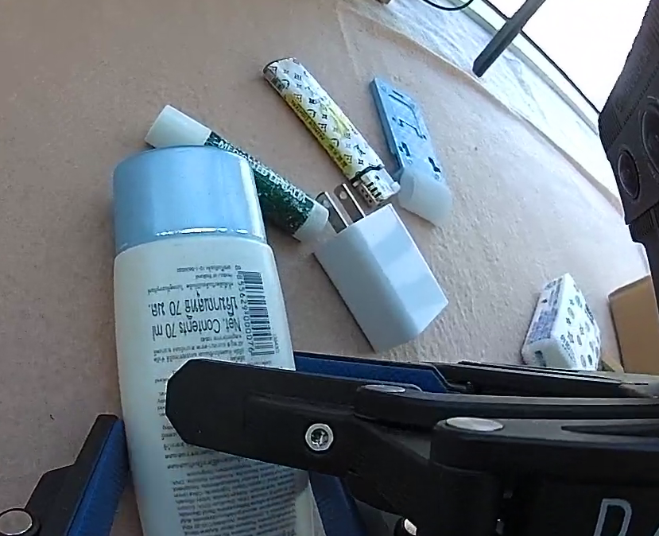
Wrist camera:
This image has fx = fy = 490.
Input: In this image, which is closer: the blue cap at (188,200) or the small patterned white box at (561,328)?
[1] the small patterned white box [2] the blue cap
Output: 2
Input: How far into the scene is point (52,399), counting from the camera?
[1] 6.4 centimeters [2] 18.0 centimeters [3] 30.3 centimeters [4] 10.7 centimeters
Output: 4
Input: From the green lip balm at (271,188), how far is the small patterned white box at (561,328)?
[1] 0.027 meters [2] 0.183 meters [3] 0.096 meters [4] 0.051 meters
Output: 2
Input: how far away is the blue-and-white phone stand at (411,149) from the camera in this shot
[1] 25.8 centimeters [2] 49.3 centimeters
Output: 1
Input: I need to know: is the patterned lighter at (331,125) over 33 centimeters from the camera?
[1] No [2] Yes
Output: 1
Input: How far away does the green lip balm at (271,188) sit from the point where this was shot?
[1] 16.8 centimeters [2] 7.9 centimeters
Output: 1
